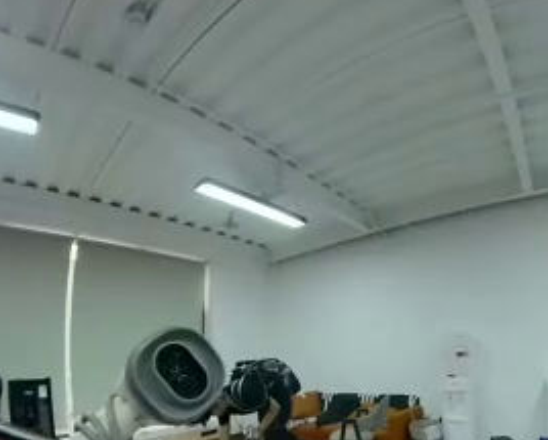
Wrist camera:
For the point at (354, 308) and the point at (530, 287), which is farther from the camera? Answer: the point at (354, 308)
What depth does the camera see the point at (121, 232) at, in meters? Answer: about 3.61 m
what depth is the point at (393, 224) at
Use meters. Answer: about 3.29 m
